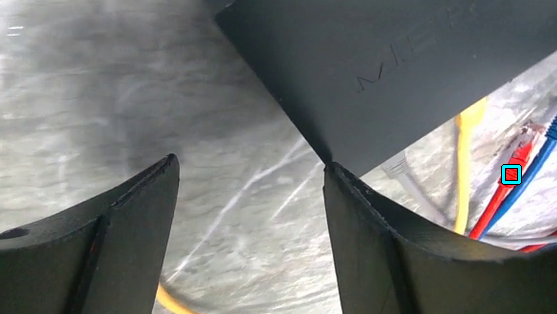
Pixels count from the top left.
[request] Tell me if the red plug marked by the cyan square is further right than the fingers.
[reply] Yes.
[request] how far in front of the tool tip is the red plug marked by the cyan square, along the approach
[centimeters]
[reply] 4.6 cm.
